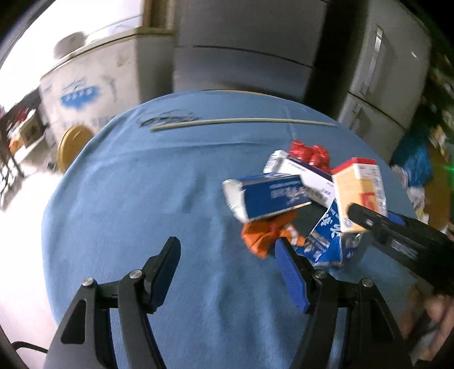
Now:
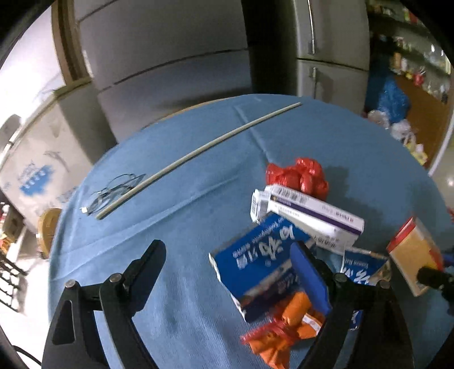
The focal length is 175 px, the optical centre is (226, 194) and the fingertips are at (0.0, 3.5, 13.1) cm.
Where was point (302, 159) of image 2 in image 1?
[319, 146]
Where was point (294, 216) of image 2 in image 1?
[300, 172]
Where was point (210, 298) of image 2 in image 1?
[225, 201]
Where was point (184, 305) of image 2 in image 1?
[203, 199]
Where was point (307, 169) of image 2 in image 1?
[319, 153]
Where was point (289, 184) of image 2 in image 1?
[303, 154]
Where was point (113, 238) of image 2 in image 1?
[161, 143]
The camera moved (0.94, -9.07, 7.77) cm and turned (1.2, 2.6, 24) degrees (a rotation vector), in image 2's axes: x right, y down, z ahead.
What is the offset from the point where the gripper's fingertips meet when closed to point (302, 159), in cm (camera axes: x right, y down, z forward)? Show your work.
Same point in image 1: (319, 146)
Lens distortion: too large to triangulate
Depth ≈ 19.3 cm
Right of the camera ≈ 9.1 cm
Down from the camera ≈ -4.1 cm
From the fingertips = (right, down, depth) - fingertips = (9.1, -4.1, 19.3) - (0.0, 3.5, 13.1) = (9.1, -7.6, 6.2) cm
Between the fingers? no
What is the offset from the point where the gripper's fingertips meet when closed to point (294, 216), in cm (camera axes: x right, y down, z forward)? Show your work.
Same point in image 1: (300, 172)
Lens distortion: too large to triangulate
Depth ≈ 16.5 cm
Right of the camera ≈ 6.8 cm
Down from the camera ≈ 2.2 cm
From the fingertips = (right, down, depth) - fingertips = (6.8, 2.2, 16.5) - (0.0, 3.5, 13.1) = (6.8, -1.3, 3.4) cm
Between the fingers? no
